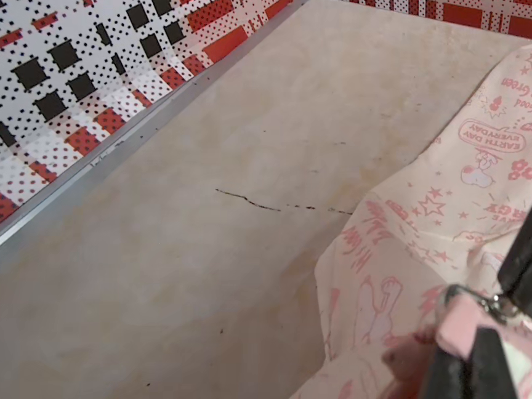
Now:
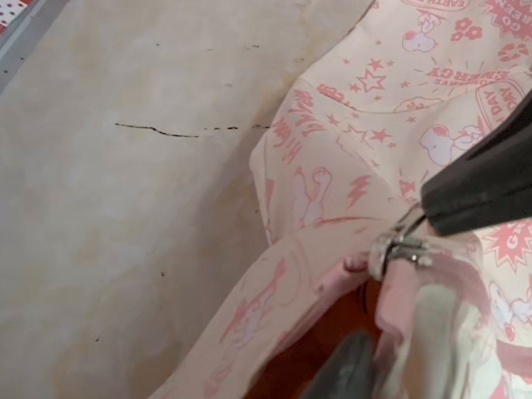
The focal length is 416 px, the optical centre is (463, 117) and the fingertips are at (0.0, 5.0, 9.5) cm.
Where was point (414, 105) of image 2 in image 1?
[472, 237]
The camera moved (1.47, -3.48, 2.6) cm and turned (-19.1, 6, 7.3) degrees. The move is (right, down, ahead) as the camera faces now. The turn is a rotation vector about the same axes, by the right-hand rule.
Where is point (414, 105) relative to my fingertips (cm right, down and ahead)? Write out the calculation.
In image 1: (472, 237)
Lens distortion: small, but non-square pixels can throw off triangulation
Estimated depth ≈ 33.5 cm
Right of the camera = (x - centre x) · depth / focal length = (414 - 463) · 33.5 / 416 = -3.9 cm
Down from the camera = (y - centre y) · depth / focal length = (105 - 117) · 33.5 / 416 = -1.0 cm
Offset = (right, down, depth) - fingertips = (-3.9, -1.0, 33.5) - (0.0, 5.0, 9.5) = (-3.9, -6.0, 24.0) cm
Between the fingers? no
